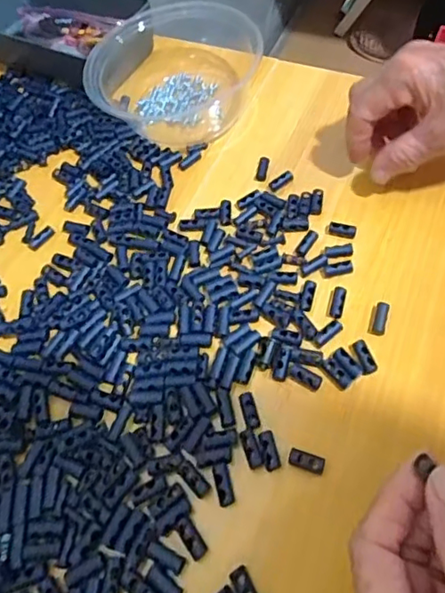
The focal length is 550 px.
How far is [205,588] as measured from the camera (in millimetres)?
303

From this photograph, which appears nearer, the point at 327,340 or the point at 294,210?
the point at 327,340

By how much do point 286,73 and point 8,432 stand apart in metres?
0.329

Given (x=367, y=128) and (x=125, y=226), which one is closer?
(x=367, y=128)

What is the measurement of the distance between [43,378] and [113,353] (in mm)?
42

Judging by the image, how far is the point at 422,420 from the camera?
31.1 cm

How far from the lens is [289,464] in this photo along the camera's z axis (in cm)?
31.7

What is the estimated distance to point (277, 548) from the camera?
30.6cm

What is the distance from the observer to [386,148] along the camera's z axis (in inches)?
13.19

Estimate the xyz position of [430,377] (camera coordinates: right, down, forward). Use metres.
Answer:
(0.118, 0.041, 0.320)

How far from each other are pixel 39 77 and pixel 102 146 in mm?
119

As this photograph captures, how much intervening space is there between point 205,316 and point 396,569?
0.555 ft

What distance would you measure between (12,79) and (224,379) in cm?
34.8

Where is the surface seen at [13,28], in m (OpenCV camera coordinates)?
(-0.206, -0.266, 0.512)

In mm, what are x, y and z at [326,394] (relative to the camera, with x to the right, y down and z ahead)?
(60, 49, 327)

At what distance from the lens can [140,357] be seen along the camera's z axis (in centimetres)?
35.4

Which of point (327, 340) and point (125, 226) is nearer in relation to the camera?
point (327, 340)

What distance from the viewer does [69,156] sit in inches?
17.27

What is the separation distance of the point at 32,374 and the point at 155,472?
0.096 meters

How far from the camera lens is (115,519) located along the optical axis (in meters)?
0.323

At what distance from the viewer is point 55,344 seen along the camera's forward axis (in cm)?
36.6
